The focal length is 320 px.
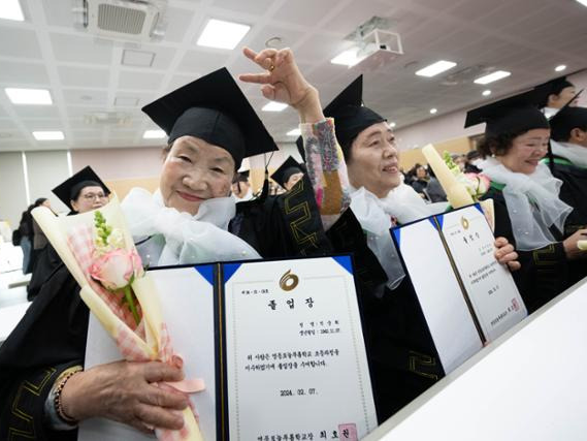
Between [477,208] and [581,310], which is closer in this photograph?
[581,310]

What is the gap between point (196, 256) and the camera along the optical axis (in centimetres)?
101

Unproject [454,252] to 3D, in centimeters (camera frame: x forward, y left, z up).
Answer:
(110, -53, -11)

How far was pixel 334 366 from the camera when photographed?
762 mm

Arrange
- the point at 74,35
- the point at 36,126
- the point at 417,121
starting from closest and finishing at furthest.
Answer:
the point at 74,35 → the point at 36,126 → the point at 417,121

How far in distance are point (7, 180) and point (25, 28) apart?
738cm

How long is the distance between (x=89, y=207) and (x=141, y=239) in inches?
108

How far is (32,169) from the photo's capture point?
9.34 metres

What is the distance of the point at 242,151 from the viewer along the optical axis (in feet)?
4.36

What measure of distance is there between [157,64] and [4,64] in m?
2.16

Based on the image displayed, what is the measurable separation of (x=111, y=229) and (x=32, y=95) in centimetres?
715

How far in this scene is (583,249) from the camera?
148 cm

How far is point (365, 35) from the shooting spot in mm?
5362

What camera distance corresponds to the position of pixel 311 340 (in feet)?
2.55

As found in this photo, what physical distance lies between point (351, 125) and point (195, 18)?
3.84 metres

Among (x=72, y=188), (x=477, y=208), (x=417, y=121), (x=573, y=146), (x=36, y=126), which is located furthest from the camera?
(x=417, y=121)

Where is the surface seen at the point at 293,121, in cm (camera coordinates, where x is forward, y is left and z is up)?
(990, 2, 302)

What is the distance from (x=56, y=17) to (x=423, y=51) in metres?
6.23

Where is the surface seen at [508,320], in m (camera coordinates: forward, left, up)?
(1.14, -0.74, -0.34)

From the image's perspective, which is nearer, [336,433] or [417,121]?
[336,433]

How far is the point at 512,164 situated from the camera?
6.59 feet

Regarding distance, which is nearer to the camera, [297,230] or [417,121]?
[297,230]

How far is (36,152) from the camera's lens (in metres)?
9.36
